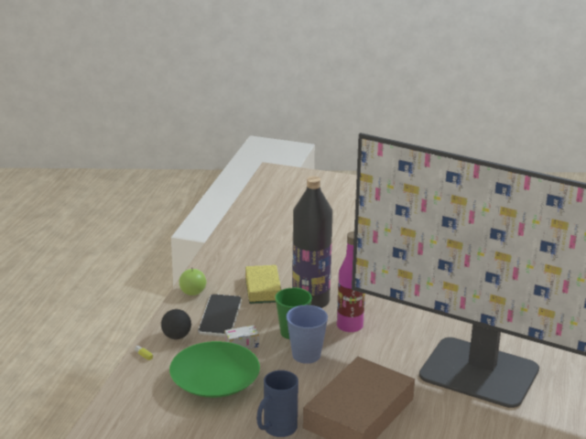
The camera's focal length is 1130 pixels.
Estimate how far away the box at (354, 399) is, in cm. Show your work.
Real span ≈ 14.4 cm
Endpoints: (334, 379), (384, 429)
Span in pixels = √((384 - 334)² + (429 - 379)²) = 71 px
Depth = focal length · real span / span in pixels = 1130 · 14.4 / 71 = 229.2 cm
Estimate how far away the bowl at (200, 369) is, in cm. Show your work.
Real span ≈ 18.4 cm
Endpoints: (169, 369), (259, 369)
Span in pixels = 259 - 169 = 90 px
Depth = focal length · real span / span in pixels = 1130 · 18.4 / 90 = 231.0 cm
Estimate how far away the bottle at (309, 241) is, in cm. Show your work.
Real span ≈ 8.5 cm
Endpoints: (293, 241), (331, 242)
Span in pixels = √((331 - 293)² + (242 - 241)²) = 38 px
Depth = focal length · real span / span in pixels = 1130 · 8.5 / 38 = 252.8 cm
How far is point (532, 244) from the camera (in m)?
2.159
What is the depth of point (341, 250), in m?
2.788
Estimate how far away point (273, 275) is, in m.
2.618
